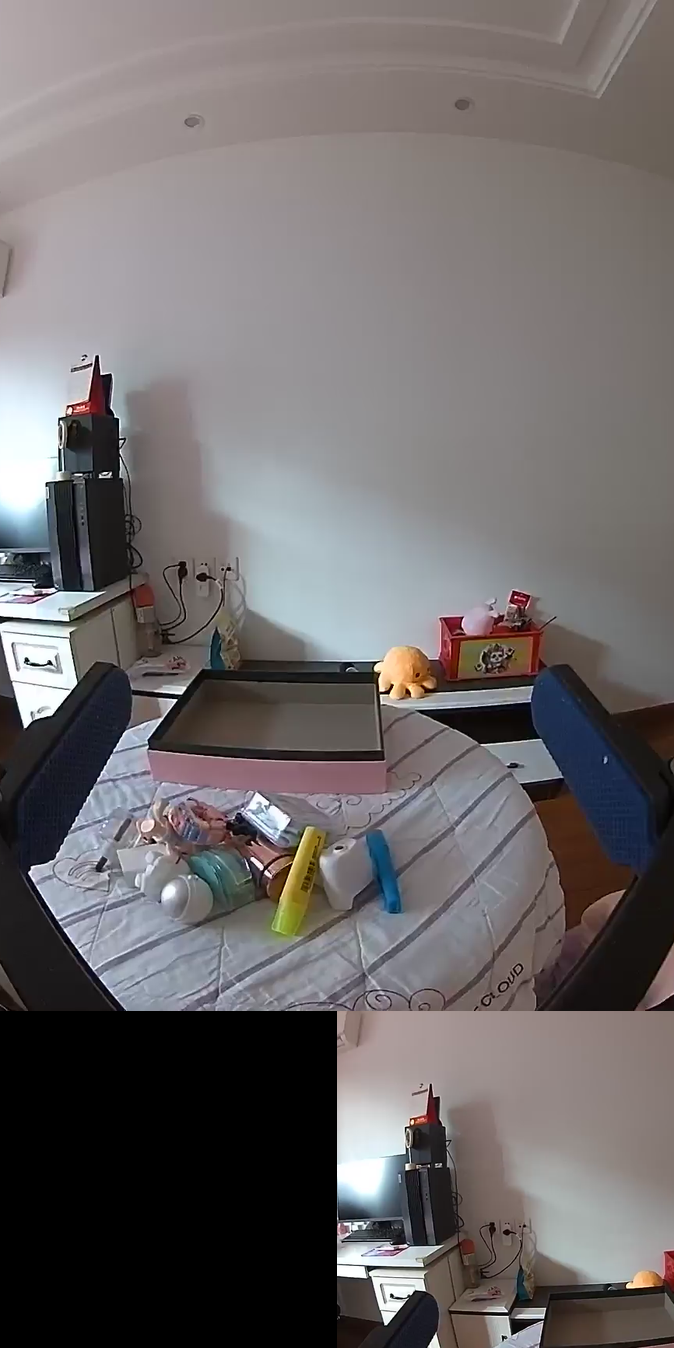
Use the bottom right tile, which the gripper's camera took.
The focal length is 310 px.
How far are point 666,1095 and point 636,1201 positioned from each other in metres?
0.627

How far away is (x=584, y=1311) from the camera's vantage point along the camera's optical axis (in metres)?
0.673

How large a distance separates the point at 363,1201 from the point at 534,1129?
1097 millimetres

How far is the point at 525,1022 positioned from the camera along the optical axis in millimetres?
1712

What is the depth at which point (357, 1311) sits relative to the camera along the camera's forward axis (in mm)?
2034

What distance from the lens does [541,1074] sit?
169.2cm

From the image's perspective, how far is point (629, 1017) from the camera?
1.578m

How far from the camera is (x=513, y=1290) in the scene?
5.070 ft

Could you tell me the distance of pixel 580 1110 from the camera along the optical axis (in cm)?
164.5

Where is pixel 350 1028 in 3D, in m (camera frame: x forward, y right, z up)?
(1.890, -1.169, 1.089)

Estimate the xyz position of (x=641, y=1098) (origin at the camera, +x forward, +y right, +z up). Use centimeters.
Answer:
(157.2, 72.7, 45.7)

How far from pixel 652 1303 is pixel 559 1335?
0.809 ft

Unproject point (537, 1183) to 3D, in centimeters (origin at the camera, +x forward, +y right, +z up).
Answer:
(169.6, 17.3, -2.2)

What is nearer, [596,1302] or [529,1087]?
[596,1302]

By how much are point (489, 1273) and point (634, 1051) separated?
59.42 inches

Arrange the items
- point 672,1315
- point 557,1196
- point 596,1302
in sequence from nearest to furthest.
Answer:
point 672,1315
point 596,1302
point 557,1196

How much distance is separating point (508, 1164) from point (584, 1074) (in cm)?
65.5

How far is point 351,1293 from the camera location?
203.5cm

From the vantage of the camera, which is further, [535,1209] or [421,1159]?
[535,1209]

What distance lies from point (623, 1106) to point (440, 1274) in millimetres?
1276

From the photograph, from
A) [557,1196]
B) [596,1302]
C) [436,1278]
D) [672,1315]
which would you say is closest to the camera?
[672,1315]

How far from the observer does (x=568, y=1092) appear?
1660 millimetres
